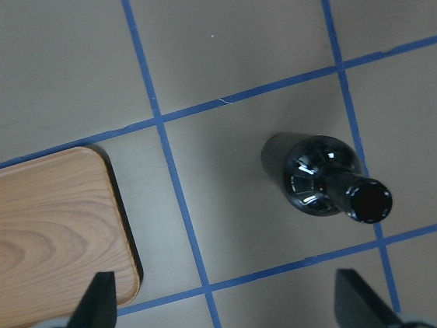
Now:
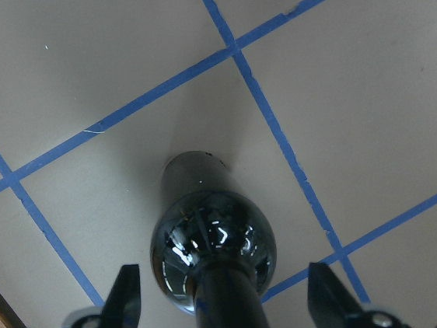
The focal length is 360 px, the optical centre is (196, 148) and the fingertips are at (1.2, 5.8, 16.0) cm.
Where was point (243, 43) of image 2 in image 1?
[348, 66]
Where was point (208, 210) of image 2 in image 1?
[324, 145]
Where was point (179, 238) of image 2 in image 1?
[304, 160]
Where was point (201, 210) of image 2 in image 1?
[318, 145]
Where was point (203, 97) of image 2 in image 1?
[309, 96]
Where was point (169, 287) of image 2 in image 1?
[293, 190]
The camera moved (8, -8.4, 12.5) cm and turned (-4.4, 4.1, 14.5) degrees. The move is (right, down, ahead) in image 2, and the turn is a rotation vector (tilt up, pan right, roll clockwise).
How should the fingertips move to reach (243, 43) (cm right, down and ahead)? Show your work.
Match in image 1: (348, 66)
Lens distortion: small
With the camera's turn undone = (348, 66) rotated by (4.4, -4.1, -14.5) degrees = (293, 7)
Disparity in x = 293 - 243 = 50 px
Pixels from centre = 293 - 196 = 97 px
Depth = (focal length × move right - pixels from centre × move ahead) / disparity = (360 × 8 - 97 × 12.5) / 50 = (2880 - 1212.5) / 50 = 1667.5 / 50 = 33.4 cm
Right of the camera = (x - centre x) × depth / focal length = (243 - 196) × 33.4 / 360 = 4.4 cm
Down from the camera = (y - centre y) × depth / focal length = (43 - 148) × 33.4 / 360 = -9.7 cm
From the fingertips = (right, down, depth) - fingertips = (4.4, -9.7, 33.4) - (1.2, 5.8, 16.0) = (3.2, -15.5, 17.4) cm
Is that point where the fingertips would close? no
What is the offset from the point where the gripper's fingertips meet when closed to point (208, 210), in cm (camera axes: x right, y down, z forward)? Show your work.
Match in image 1: (324, 145)
Lens distortion: small
With the camera's turn undone = (324, 145) rotated by (4.4, -4.1, -14.5) degrees = (289, 90)
Disparity in y = 90 - 210 = -120 px
Pixels from centre = 90 - 148 = -58 px
Depth = (focal length × move down - pixels from centre × move ahead) / disparity = (360 × (-8.4) - (-58) × 12.5) / (-120) = (-3024 - (-725)) / (-120) = -2299 / (-120) = 19.2 cm
Right of the camera = (x - centre x) × depth / focal length = (208 - 196) × 19.2 / 360 = 0.6 cm
Down from the camera = (y - centre y) × depth / focal length = (210 - 148) × 19.2 / 360 = 3.3 cm
From the fingertips = (right, down, depth) - fingertips = (0.6, 3.3, 19.2) - (1.2, 5.8, 16.0) = (-0.6, -2.5, 3.2) cm
Is that point where the fingertips would close? no
